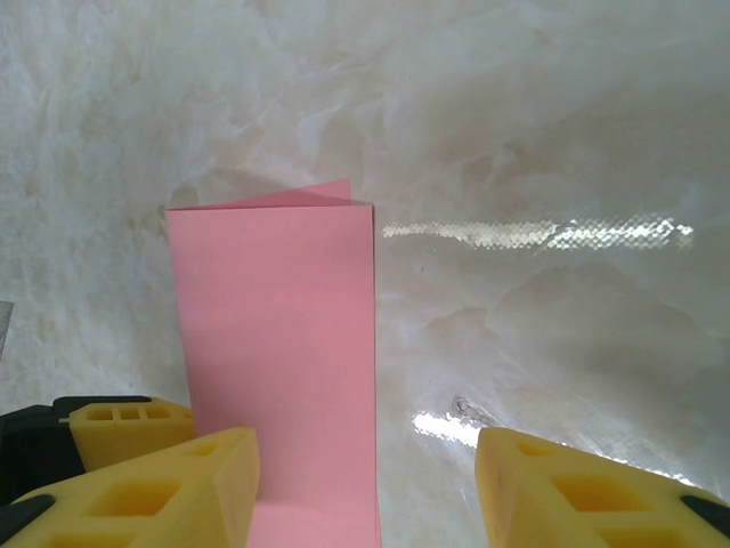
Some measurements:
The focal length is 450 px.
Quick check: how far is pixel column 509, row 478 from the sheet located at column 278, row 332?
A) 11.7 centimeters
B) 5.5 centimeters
A
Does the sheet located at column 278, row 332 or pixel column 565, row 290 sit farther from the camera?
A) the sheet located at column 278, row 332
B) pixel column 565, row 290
A
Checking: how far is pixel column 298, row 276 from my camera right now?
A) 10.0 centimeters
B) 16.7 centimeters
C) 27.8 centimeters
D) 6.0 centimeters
B
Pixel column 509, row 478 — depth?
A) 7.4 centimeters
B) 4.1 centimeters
A
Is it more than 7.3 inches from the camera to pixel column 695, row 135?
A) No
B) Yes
A
